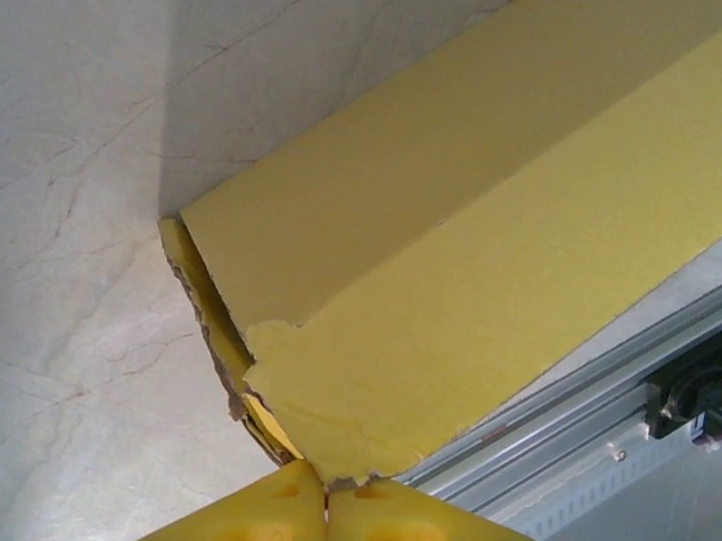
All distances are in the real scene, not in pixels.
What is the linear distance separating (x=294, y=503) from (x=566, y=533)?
1.537 feet

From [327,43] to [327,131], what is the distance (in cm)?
3.4

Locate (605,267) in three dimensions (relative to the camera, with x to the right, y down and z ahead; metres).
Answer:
(0.046, -0.001, 0.105)

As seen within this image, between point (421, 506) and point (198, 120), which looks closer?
point (421, 506)

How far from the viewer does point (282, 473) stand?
0.082 m

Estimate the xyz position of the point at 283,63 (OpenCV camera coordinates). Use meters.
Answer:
(-0.029, -0.077, 0.200)

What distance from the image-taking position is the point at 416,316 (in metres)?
0.100

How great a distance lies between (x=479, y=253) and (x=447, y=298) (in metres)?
0.011

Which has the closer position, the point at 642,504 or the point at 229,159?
the point at 229,159

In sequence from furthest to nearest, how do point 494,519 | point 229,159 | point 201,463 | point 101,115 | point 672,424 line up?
point 672,424 → point 494,519 → point 201,463 → point 229,159 → point 101,115

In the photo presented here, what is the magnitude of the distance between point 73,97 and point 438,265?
5.58 inches

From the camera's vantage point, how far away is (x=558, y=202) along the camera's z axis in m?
0.108

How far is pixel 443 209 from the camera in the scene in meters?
0.110

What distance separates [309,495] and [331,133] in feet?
0.492

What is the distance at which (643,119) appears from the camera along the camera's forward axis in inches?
4.51

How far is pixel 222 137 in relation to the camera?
0.200m

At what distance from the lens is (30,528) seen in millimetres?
226

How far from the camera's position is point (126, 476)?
238 millimetres

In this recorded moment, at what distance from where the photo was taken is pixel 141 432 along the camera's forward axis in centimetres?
23.3

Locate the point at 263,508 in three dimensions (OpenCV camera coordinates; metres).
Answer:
(-0.013, 0.033, 0.071)

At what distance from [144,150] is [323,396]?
0.136 metres

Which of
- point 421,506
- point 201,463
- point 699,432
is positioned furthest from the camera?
point 699,432

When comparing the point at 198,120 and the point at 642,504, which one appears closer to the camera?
the point at 198,120
